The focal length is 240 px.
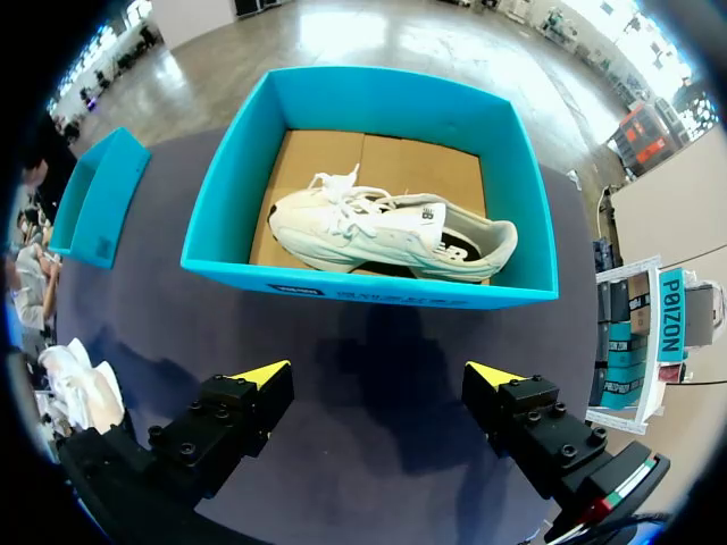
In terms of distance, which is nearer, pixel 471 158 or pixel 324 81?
pixel 324 81

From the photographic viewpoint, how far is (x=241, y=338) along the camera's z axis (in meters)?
0.29

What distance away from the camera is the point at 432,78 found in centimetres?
23.9

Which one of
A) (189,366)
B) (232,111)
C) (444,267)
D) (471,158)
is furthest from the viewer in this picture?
(232,111)

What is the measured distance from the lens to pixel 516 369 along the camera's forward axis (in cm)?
31.6

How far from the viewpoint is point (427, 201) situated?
23.0 centimetres

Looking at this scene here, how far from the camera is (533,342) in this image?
327 mm

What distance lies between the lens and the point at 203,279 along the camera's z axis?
0.30 m

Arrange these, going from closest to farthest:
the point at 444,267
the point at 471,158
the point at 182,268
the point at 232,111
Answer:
1. the point at 444,267
2. the point at 182,268
3. the point at 471,158
4. the point at 232,111

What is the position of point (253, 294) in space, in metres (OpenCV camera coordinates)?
(-0.176, 0.022, 0.302)

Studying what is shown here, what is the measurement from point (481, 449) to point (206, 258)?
1.507ft

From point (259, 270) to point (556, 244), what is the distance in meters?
0.48

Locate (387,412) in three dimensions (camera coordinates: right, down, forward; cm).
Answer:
(1.1, 18.3, 29.0)

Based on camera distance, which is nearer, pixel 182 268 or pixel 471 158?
pixel 182 268

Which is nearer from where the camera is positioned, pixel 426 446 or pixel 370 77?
pixel 370 77

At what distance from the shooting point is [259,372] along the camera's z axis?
8.8 centimetres

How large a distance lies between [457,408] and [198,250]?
0.38m

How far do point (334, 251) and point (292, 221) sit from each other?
2.44 inches

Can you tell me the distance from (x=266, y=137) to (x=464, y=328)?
0.40 meters

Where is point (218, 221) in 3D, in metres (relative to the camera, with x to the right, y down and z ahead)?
(-0.176, -0.062, 0.214)

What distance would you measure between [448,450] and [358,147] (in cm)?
50.2

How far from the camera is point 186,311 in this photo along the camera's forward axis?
28.5 centimetres

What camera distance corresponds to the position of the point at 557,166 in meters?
1.44
